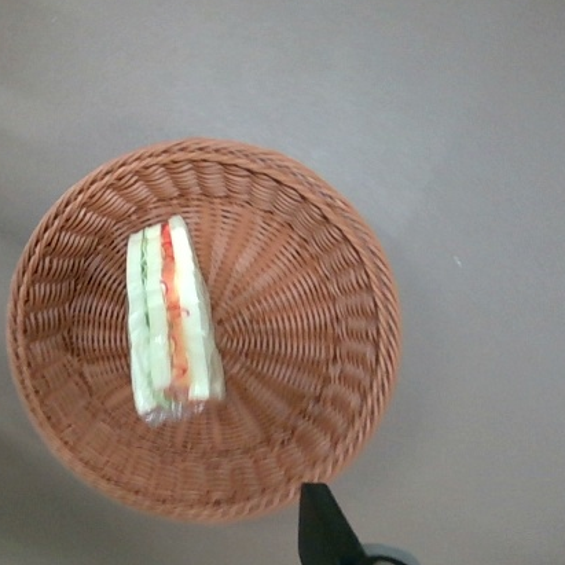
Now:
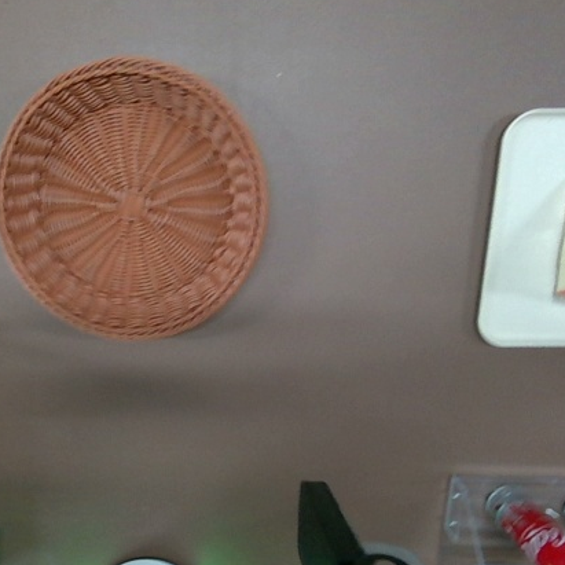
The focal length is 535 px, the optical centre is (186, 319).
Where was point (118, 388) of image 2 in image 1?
[74, 527]
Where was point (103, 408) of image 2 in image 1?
[44, 542]
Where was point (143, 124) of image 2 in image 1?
[263, 243]
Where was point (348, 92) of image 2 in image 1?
[530, 321]
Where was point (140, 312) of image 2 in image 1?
[146, 469]
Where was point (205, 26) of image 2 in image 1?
[398, 159]
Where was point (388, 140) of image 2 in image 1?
[547, 398]
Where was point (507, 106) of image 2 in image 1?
out of view
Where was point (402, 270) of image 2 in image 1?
[483, 549]
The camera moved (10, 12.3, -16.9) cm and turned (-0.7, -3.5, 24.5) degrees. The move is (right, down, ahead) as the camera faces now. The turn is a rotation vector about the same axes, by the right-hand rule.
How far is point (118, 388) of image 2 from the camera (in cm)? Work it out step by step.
In image 1: (74, 527)
Lens distortion: small
Corrected for the turn = (74, 527) rotated by (0.7, 3.5, -24.5) degrees = (201, 539)
Parallax in y = 539 - 388 = 151 px
Pixels from centre = 539 - 319 = 220 px
Depth = (focal length × move down - pixels from centre × move ahead) / parallax = (535 × 12.3 - 220 × (-16.9)) / 151 = (6580.5 - (-3718)) / 151 = 10298.5 / 151 = 68.2 cm
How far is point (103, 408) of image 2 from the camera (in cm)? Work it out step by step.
In image 1: (44, 542)
Lens distortion: small
Corrected for the turn = (44, 542) rotated by (0.7, 3.5, -24.5) degrees = (180, 564)
Parallax in y = 564 - 408 = 156 px
Pixels from centre = 564 - 319 = 245 px
Depth = (focal length × move down - pixels from centre × move ahead) / parallax = (535 × 12.3 - 245 × (-16.9)) / 156 = (6580.5 - (-4140.5)) / 156 = 10721 / 156 = 68.7 cm
